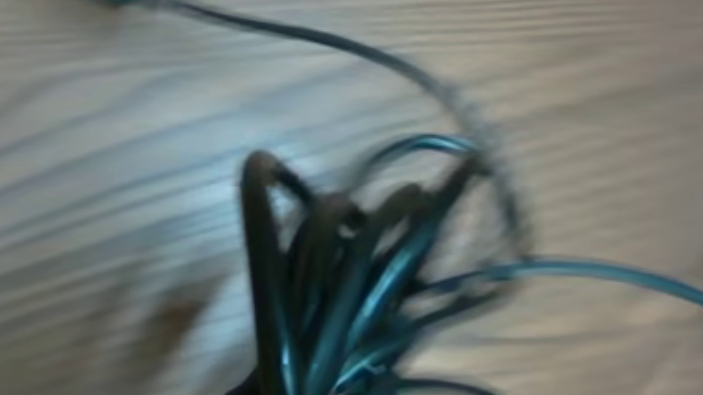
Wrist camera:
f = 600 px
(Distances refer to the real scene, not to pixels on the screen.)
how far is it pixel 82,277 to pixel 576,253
0.200 m.
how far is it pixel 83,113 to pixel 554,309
0.202 m.
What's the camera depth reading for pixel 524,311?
0.252 m.
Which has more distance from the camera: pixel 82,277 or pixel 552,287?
Pixel 552,287.
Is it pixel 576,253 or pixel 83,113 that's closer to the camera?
Pixel 83,113.
